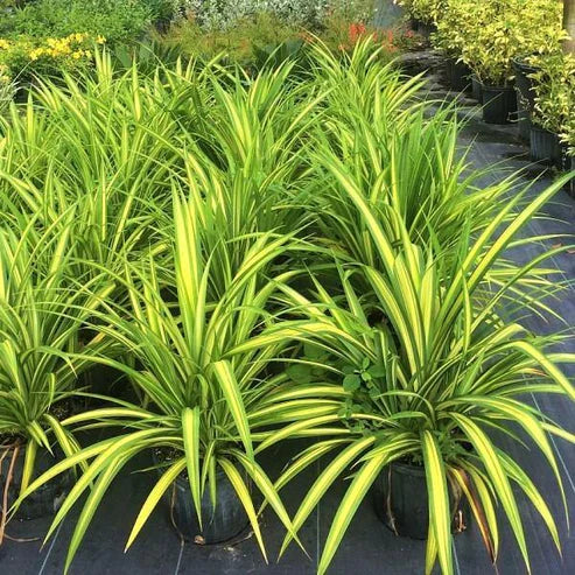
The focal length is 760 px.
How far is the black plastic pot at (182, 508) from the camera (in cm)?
195.5
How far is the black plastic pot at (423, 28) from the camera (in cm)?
971.1
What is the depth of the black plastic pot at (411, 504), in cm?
194.0
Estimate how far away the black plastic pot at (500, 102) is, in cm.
571.9
